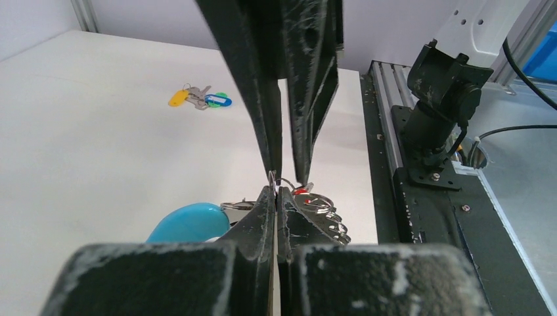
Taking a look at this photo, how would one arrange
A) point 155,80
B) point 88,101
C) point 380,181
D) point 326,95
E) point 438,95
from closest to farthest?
point 326,95, point 438,95, point 380,181, point 88,101, point 155,80

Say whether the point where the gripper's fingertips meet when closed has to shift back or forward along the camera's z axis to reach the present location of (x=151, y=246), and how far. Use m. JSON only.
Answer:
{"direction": "back", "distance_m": 0.115}

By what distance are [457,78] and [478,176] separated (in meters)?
0.16

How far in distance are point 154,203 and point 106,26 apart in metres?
0.63

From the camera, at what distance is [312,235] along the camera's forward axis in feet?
0.28

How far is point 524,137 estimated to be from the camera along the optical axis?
50.3cm

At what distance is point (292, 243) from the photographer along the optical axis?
7.7 cm

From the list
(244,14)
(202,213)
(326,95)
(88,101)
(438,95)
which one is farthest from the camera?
(88,101)

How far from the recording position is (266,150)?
0.16 meters

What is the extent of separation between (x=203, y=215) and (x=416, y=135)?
36.8 cm

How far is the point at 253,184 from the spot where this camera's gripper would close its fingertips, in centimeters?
22.1

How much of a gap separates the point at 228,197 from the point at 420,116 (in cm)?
29.4

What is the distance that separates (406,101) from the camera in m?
0.56

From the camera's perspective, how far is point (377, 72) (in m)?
0.64

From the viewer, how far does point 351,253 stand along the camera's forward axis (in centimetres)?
3.3

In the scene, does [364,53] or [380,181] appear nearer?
[380,181]

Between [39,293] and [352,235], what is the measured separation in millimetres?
308

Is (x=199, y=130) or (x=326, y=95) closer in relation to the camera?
(x=326, y=95)

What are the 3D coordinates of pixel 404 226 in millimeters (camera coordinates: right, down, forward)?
(150, 80, 342)

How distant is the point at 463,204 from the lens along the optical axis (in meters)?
0.37

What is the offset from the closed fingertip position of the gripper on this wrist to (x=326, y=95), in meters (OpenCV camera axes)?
(0.031, -0.059, 0.034)

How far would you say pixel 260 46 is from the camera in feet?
0.48

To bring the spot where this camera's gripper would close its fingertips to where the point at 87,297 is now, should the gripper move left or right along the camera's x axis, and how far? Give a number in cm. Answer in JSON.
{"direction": "left", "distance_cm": 1.8}

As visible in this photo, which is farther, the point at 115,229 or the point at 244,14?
the point at 115,229

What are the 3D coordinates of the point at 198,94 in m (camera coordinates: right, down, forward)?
(-0.149, -0.119, 0.511)

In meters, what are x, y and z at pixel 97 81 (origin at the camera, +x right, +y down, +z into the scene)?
(-0.338, -0.144, 0.517)

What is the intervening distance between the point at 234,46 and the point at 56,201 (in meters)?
0.32
